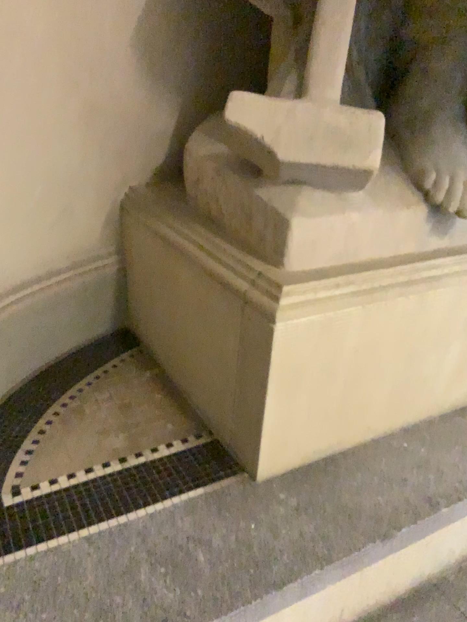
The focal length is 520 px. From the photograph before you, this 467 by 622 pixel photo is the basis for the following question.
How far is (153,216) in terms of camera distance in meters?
1.63

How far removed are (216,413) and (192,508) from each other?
0.28 meters

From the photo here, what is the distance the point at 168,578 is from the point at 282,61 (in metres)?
1.40

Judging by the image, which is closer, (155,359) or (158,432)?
(158,432)

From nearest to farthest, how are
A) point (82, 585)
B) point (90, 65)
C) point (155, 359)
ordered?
point (82, 585), point (90, 65), point (155, 359)

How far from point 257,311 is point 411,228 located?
0.49 meters

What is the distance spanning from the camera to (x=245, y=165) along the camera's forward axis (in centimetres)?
135

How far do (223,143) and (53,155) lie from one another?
1.69ft

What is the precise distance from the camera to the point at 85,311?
5.94 feet

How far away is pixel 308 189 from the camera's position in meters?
1.20

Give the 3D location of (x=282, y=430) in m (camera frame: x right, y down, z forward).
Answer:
(0.11, 0.29, 1.26)

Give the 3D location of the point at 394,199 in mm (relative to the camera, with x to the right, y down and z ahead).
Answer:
(393, -271, 1290)

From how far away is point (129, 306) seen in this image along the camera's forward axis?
191 cm

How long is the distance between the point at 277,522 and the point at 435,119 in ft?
3.47

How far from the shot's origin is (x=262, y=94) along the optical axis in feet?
5.74

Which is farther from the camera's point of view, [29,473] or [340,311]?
[29,473]

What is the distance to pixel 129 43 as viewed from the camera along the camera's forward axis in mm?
1648

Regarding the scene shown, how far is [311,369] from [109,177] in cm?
100

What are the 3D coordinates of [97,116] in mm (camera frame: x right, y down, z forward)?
(-432, -606, 1646)

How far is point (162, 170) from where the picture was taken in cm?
191

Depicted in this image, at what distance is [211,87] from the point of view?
76.6 inches

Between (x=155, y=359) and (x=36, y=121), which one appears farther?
(x=155, y=359)

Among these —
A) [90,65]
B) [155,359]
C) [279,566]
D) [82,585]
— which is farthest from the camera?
[155,359]
